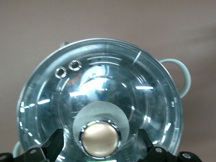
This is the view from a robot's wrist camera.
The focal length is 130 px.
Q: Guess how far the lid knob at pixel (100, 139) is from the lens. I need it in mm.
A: Approx. 137 mm.
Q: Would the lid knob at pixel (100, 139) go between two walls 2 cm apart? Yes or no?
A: No.
